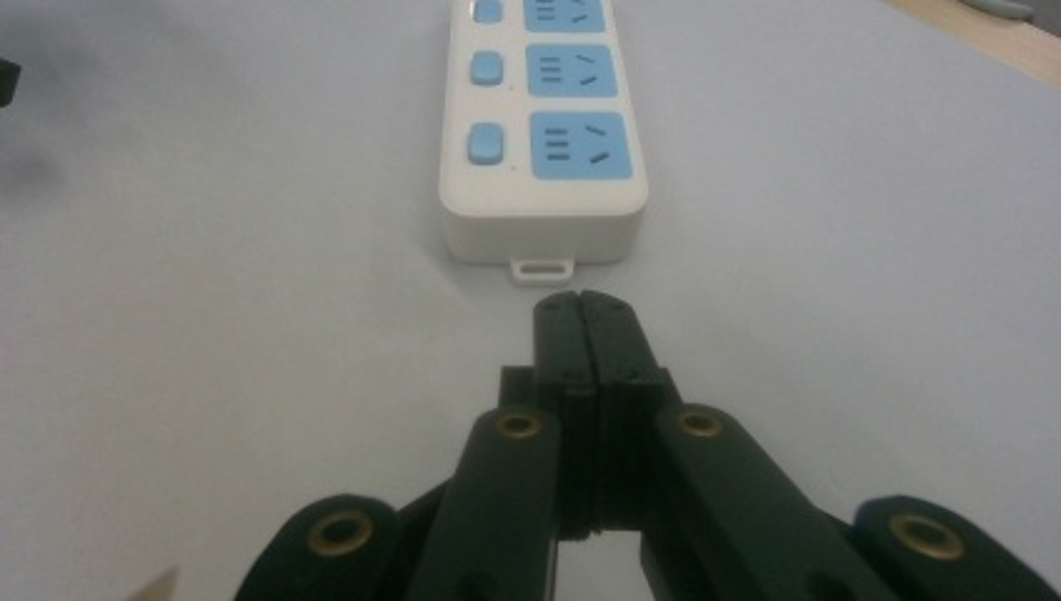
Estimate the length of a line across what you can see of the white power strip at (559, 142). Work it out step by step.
Actual size ≈ 7.0 cm
Edges: (444, 142), (636, 142)
Apparent size = 636 - 444 = 192 px
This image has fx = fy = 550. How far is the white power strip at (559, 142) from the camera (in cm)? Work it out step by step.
Distance from the camera = focal length × actual size / apparent size = 550 × 7.0 / 192 = 20.1 cm
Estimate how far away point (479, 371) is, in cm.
18.1
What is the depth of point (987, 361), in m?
0.190
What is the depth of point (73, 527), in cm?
15.2
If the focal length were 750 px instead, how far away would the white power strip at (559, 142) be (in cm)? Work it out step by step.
Distance from the camera = focal length × actual size / apparent size = 750 × 7.0 / 192 = 27.3 cm
